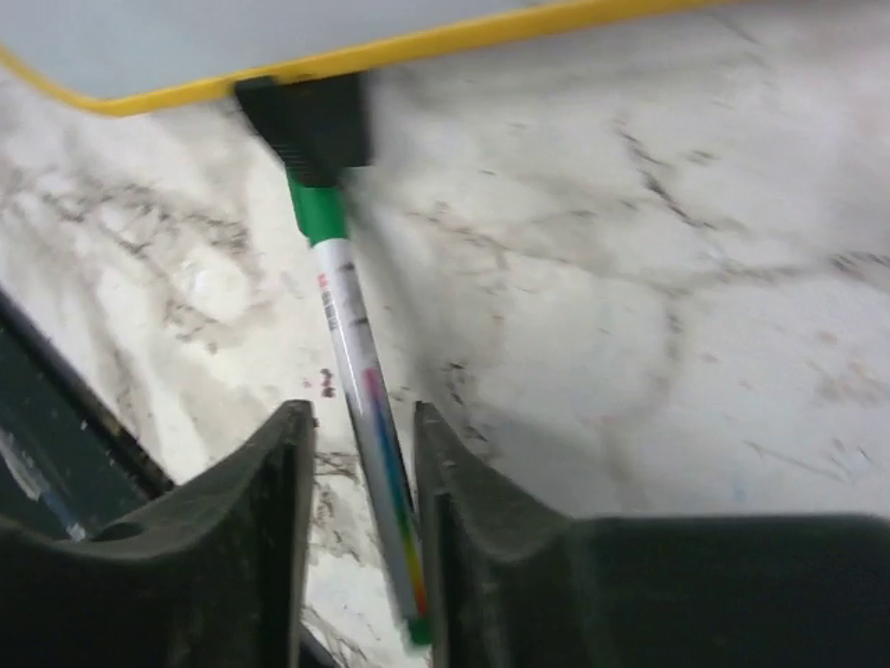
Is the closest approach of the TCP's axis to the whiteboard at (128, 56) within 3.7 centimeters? No.
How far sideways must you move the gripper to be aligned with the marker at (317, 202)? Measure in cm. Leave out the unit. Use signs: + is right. -1.2
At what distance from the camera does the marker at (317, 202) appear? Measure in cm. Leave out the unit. 14.9
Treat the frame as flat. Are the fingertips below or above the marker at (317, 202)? Below.
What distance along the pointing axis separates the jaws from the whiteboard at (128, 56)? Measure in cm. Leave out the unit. 7.2
